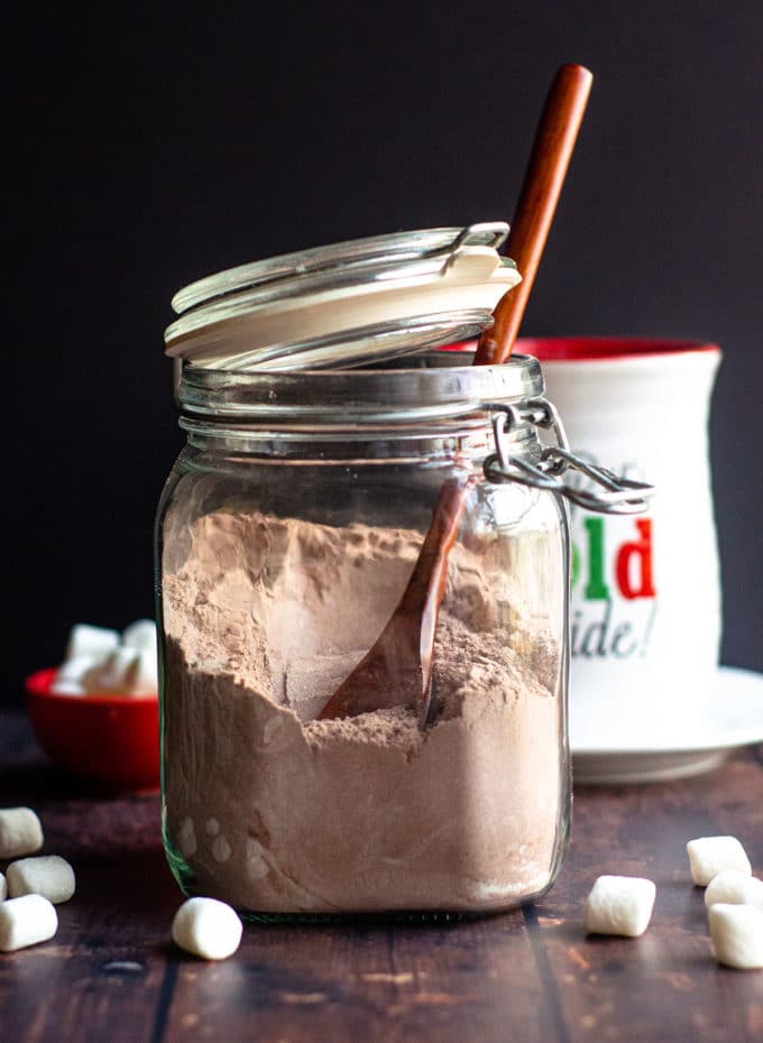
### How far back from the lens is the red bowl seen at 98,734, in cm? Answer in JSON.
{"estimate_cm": 75.6}

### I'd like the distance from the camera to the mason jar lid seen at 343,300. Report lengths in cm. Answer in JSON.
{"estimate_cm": 60.5}

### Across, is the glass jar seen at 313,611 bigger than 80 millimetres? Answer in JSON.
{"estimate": true}

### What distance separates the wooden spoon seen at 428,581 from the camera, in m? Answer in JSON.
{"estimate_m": 0.624}

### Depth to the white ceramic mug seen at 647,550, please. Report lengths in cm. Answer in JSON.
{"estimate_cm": 75.2}

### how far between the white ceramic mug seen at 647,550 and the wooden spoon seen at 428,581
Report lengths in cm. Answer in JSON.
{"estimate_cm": 14.7}

